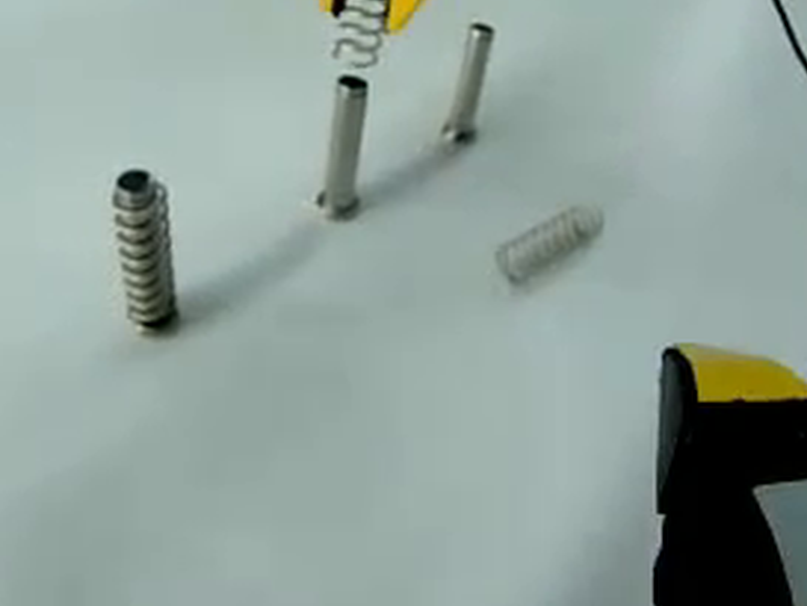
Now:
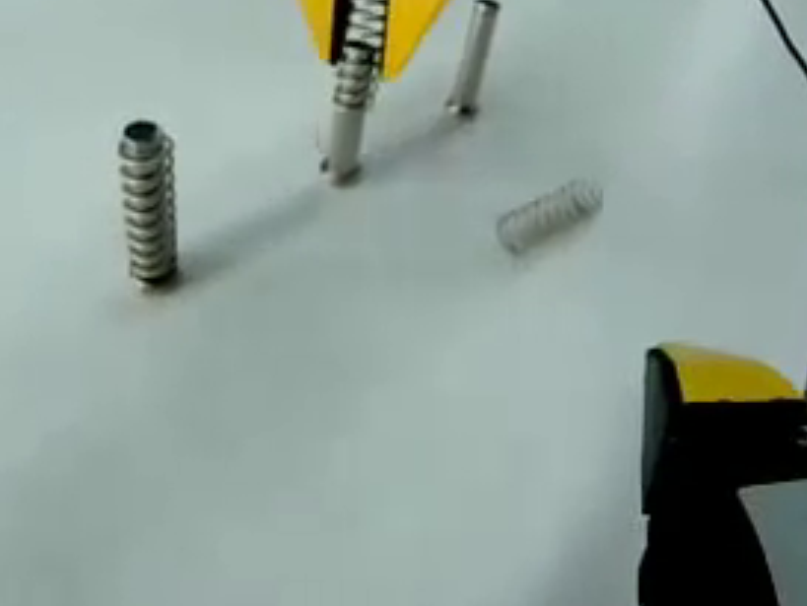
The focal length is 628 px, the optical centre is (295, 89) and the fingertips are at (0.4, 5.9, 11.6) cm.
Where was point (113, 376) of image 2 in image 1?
[114, 416]
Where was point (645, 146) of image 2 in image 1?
[645, 162]
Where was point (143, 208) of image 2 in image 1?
[139, 255]
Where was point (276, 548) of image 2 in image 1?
[278, 578]
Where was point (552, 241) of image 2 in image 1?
[552, 269]
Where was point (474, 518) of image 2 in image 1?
[479, 543]
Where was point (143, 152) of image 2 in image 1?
[137, 201]
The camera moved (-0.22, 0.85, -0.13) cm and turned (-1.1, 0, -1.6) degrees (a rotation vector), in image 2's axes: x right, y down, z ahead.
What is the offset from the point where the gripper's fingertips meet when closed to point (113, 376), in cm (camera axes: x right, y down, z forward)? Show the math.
In image 1: (114, 416)
Lens distortion: too large to triangulate
Estimated depth: about 16.1 cm
Right of the camera: about -5.2 cm
Down from the camera: about 8.3 cm
From the fingertips = (right, down, depth) - fingertips = (-5.2, 8.3, 16.1) - (0.4, 5.9, 11.6) = (-5.6, 2.4, 4.5) cm
Between the fingers? no
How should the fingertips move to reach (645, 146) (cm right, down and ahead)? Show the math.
In image 1: (645, 162)
Lens distortion: too large to triangulate
Estimated depth: about 29.1 cm
Right of the camera: about 18.4 cm
Down from the camera: about 3.0 cm
From the fingertips = (right, down, depth) - fingertips = (18.4, 3.0, 29.1) - (0.4, 5.9, 11.6) = (18.0, -2.9, 17.5) cm
Between the fingers? no
